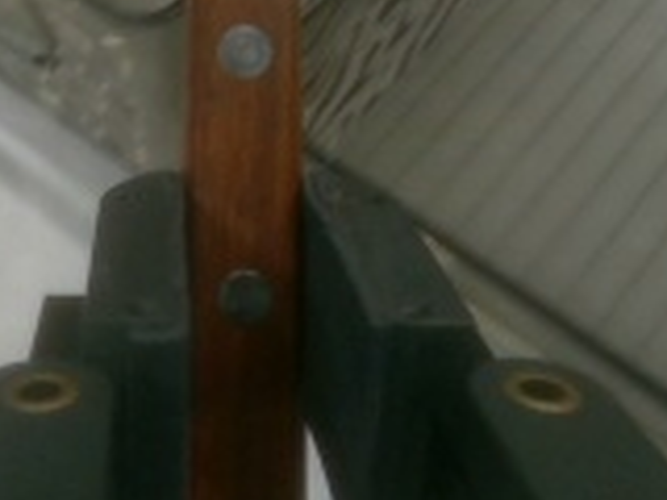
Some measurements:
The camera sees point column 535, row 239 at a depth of 0.248 m.
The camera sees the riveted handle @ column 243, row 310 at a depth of 0.089 m.
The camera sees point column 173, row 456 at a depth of 0.071 m.
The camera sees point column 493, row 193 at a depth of 0.252 m.
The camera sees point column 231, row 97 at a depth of 0.085 m.
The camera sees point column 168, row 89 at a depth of 0.195 m.
